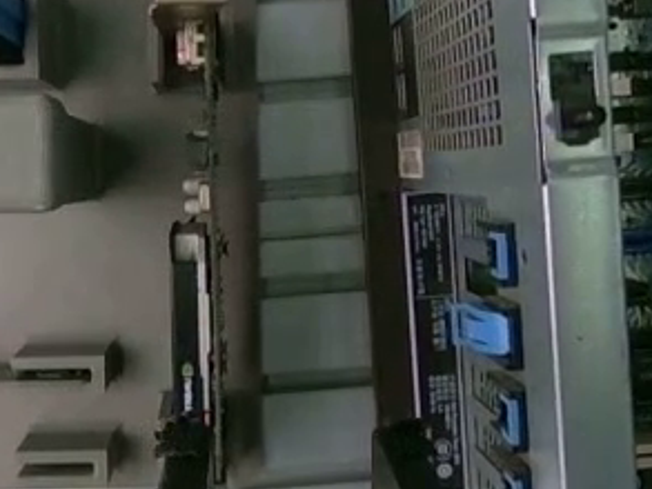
### Tell me the distance between the camera and the gpu seen at <192, 323>.
1. 17.5 cm
2. 27.6 cm
3. 11.1 cm
4. 7.1 cm
2. 27.6 cm

### Tell me the distance between the camera and the surface at <510, 121>.
1. 11.4 cm
2. 21.0 cm
2. 21.0 cm

### Tell me the distance between the camera and the surface at <32, 323>.
1. 34.4 cm
2. 58.5 cm
1. 34.4 cm

### Tell me the distance between the camera and the surface at <176, 363>.
1. 57.7 cm
2. 27.8 cm
3. 13.4 cm
4. 6.4 cm
2. 27.8 cm

### Tell me the distance between the camera and the surface at <34, 272>.
1. 24.4 cm
2. 34.2 cm
3. 47.9 cm
2. 34.2 cm

### Tell me the distance between the camera and the surface at <30, 472>.
1. 57.2 cm
2. 32.7 cm
3. 18.6 cm
2. 32.7 cm

### Find the depth of the surface at <337, 234>.
1. 36.0 cm
2. 74.9 cm
1. 36.0 cm

### What is the depth value of the surface at <12, 138>?
1. 20.2 cm
2. 12.4 cm
1. 20.2 cm

